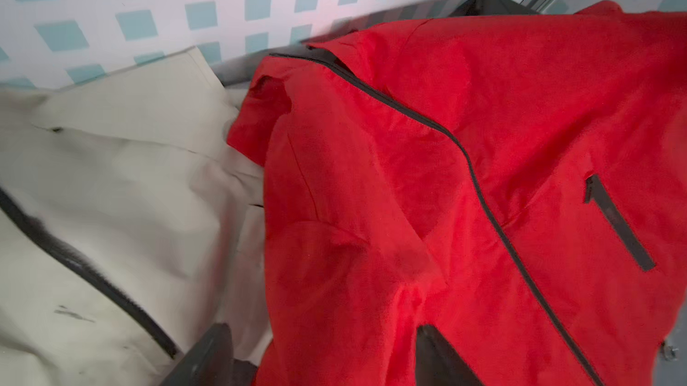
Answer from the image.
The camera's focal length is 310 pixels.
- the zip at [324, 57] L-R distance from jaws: 0.4 cm right.
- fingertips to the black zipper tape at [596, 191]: 36.7 cm.
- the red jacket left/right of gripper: Right.
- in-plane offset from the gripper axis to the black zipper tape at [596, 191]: 28.8 cm right / 7.6 cm down.
